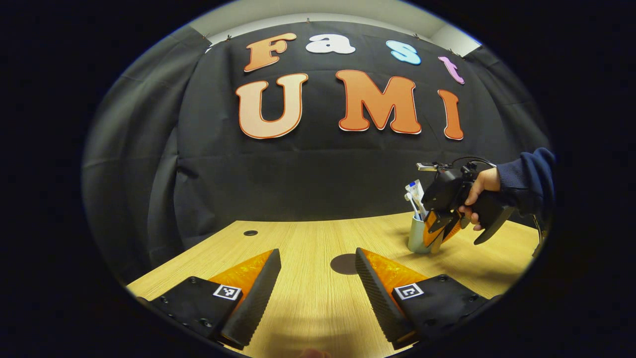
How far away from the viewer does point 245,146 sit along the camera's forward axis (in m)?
0.610

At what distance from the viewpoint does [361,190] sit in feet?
2.151

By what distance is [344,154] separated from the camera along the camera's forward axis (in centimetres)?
62.2

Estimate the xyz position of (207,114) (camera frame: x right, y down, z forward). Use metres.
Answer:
(-0.502, -0.348, 0.532)

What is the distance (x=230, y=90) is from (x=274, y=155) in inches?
18.02

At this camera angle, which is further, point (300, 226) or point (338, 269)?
point (300, 226)

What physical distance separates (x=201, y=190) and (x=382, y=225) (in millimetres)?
801

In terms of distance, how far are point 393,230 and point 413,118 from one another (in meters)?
0.557

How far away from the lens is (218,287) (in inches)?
2.43

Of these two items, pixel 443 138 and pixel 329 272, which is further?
pixel 443 138

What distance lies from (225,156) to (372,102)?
685 mm

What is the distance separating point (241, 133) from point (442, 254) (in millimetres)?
873

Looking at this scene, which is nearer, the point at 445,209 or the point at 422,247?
the point at 445,209

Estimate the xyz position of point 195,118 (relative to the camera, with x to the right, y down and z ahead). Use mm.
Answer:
(-538, -316, 487)

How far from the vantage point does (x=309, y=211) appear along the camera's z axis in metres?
0.674

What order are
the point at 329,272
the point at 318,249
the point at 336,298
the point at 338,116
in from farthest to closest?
the point at 338,116 → the point at 318,249 → the point at 329,272 → the point at 336,298

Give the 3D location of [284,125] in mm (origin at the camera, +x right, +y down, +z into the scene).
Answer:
(-133, -258, 587)

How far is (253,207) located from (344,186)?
1.365ft

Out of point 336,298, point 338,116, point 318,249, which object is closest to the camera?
point 336,298

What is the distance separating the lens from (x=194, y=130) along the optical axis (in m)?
0.498

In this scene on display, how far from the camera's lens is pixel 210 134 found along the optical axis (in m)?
0.567

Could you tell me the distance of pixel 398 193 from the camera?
65.0cm

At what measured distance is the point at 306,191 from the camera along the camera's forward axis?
2.147 feet
